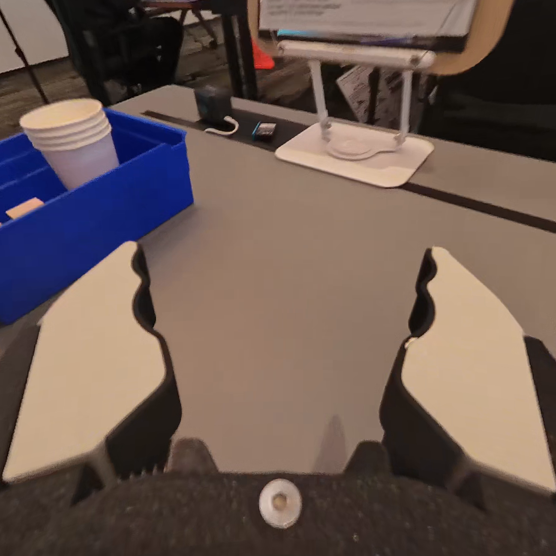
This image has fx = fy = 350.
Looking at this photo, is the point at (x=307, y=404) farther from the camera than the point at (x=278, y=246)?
no
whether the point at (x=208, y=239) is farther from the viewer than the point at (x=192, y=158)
no
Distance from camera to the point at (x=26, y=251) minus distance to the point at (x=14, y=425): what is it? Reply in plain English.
The point at (x=26, y=251) is farther by 27.3 centimetres.
